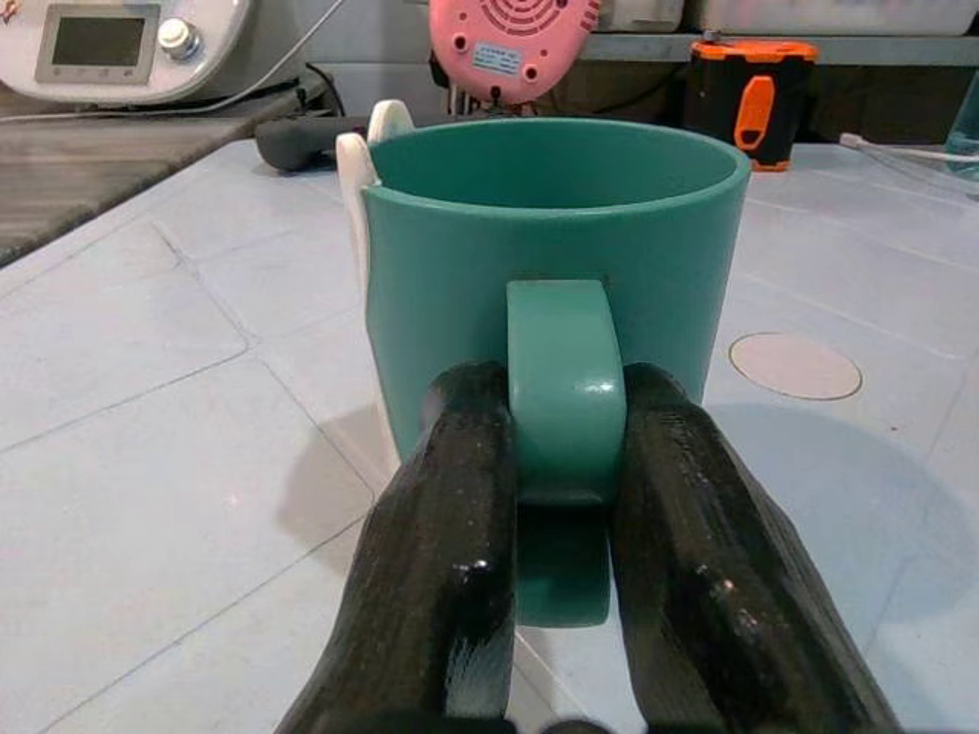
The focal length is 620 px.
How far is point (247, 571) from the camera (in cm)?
16.1
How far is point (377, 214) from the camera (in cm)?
10.7
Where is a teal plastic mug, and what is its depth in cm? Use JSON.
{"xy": [556, 248], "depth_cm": 9.2}
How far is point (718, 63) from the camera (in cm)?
45.9
